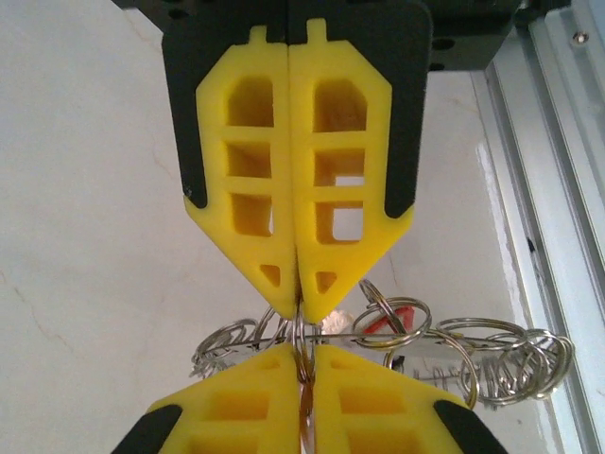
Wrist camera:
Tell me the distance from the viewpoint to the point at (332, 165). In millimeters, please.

roughly 81 mm

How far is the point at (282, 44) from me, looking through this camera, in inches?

roughly 2.8 in

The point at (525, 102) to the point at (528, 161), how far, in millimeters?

roughly 46 mm

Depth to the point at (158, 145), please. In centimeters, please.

roughly 32.6 cm

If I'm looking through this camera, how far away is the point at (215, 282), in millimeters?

roughly 281 mm

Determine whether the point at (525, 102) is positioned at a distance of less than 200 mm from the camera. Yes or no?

no

